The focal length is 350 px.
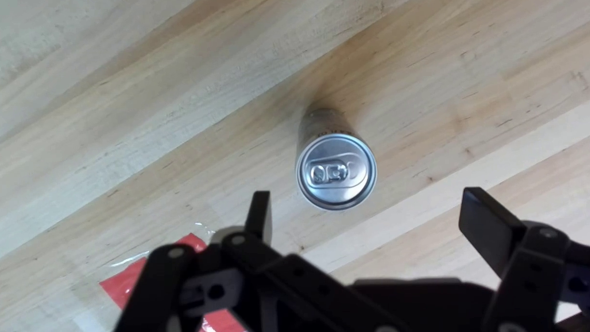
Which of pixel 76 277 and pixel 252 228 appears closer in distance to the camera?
pixel 252 228

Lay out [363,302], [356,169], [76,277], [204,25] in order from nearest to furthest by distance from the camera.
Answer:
[363,302], [356,169], [204,25], [76,277]

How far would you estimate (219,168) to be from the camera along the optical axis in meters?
0.34

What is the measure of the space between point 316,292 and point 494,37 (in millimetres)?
308

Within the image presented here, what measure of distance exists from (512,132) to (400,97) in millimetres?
109

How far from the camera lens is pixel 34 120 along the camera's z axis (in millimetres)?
334

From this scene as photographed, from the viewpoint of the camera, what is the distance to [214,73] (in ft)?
1.04

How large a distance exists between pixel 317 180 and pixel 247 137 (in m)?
0.13

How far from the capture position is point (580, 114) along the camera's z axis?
31.8cm

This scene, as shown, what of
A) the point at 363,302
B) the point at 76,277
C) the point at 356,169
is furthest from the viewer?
the point at 76,277

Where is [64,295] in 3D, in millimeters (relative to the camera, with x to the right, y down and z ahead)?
(-246, 139, 382)

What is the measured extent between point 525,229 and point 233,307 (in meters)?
0.10

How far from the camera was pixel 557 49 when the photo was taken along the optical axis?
0.30 m

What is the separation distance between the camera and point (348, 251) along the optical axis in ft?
1.18

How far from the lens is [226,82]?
0.32 m

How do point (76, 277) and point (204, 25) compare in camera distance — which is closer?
point (204, 25)

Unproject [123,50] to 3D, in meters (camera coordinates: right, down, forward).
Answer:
(-0.152, -0.102, 0.316)

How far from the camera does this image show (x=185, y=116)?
329mm

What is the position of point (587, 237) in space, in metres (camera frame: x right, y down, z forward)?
(0.289, 0.070, 0.347)

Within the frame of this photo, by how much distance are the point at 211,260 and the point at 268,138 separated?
0.22 m

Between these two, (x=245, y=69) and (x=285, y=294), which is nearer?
(x=285, y=294)

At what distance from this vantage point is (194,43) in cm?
31.3

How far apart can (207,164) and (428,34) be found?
23.0cm
